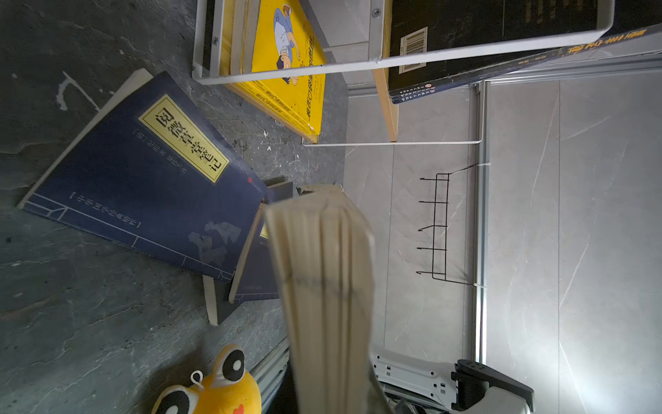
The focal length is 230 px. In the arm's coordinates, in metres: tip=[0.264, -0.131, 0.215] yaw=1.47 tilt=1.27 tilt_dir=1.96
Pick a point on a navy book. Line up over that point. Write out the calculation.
Navy book: at (150, 183)
Going straight down, the gripper lands at: (45, 275)
Offset right in the picture ≈ 0.056 m
Offset up in the picture ≈ 0.063 m
Picture right, in the arm's axes = (cos(yaw), sin(yaw)) = (cos(1.47), sin(1.47)) = (0.101, 0.995)
Picture up, in the arm's axes = (-sin(yaw), cos(yaw)) = (-0.995, 0.101)
Move = offset right × picture right + offset up × picture up = 0.056 × (0.101, 0.995) + 0.063 × (-0.995, 0.101) = (-0.057, 0.062) m
Target = tip + move = (0.264, -0.131) + (-0.057, 0.062) = (0.207, -0.069) m
Length of the move = √((-0.057)² + 0.062²) = 0.084 m
Lined up to begin with (within 0.02 m)? 0.084 ≥ 0.02, so no
